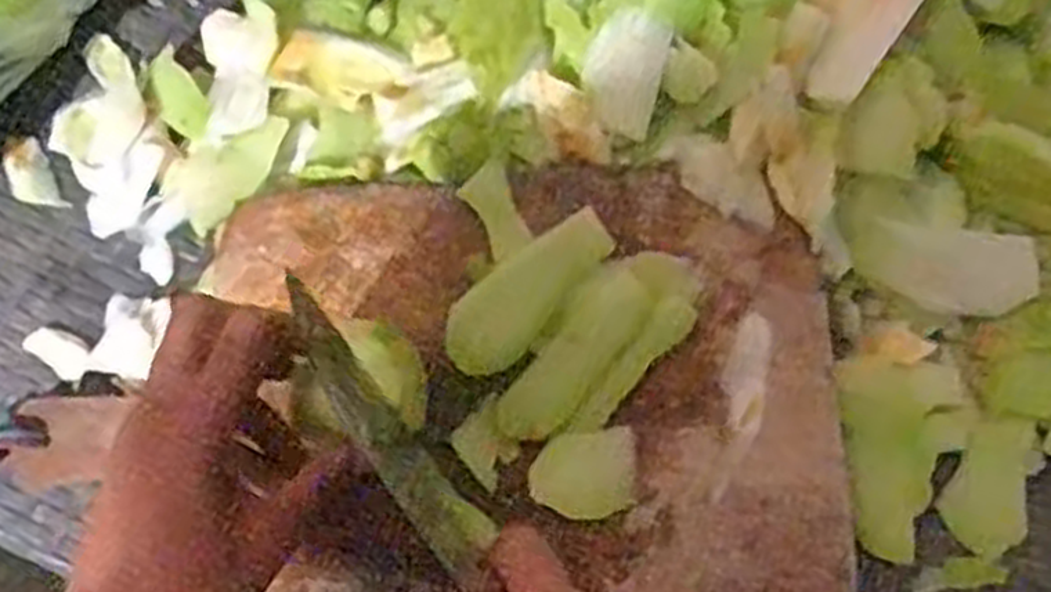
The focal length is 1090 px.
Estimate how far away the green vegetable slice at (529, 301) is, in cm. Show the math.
Edge pixels: (453, 363), (601, 222)
Physical span ~ 9.5 cm
Span in pixels = sqrt((601 - 453)**2 + (363 - 222)**2) = 204 px
Depth = focal length * physical span / span in pixels = 1090 * 9.5 / 204 = 50.8 cm
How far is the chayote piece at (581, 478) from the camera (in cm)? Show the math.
Edge pixels: (527, 473), (635, 473)
Physical span ~ 5.1 cm
Span in pixels = 635 - 527 = 108 px
Depth = focal length * physical span / span in pixels = 1090 * 5.1 / 108 = 51.5 cm
